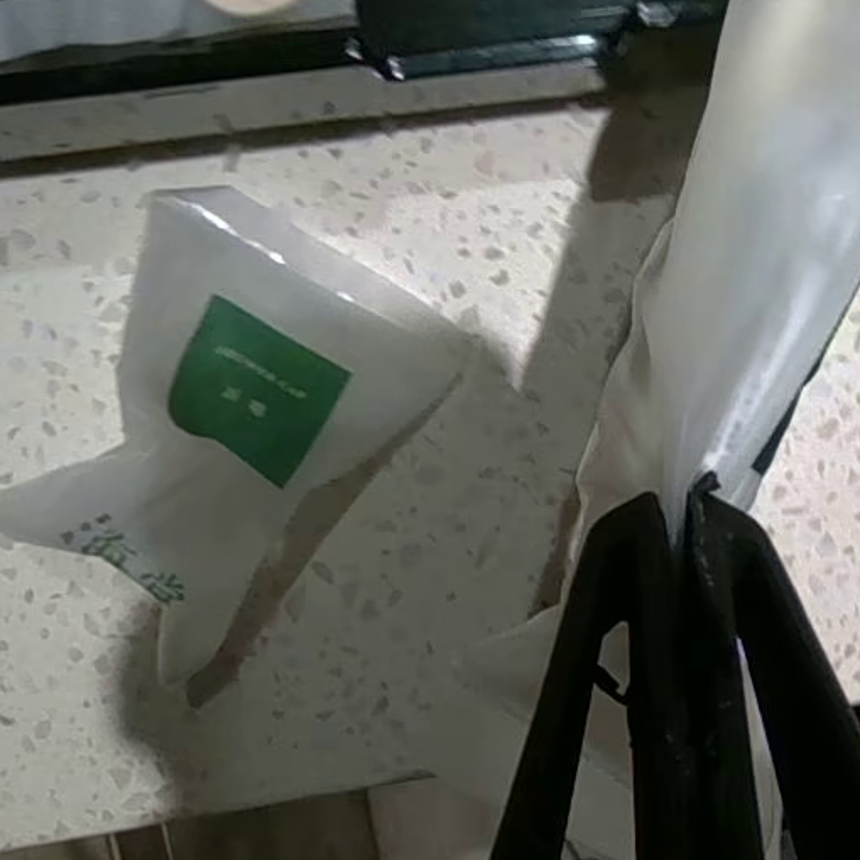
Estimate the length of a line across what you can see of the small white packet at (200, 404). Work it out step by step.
Actual size ~ 7.7 cm
Edges: (73, 550), (335, 251)
Size in pixels = sqrt((335 - 73)**2 + (550 - 251)**2) = 398 px
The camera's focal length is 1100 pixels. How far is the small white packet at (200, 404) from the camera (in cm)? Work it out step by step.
Distance = focal length * actual size / size in pixels = 1100 * 7.7 / 398 = 21.3 cm
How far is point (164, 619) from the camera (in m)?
0.198
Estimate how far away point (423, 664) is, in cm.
24.3
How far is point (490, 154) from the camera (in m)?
0.227
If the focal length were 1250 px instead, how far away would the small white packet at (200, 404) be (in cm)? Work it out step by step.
Distance = focal length * actual size / size in pixels = 1250 * 7.7 / 398 = 24.2 cm
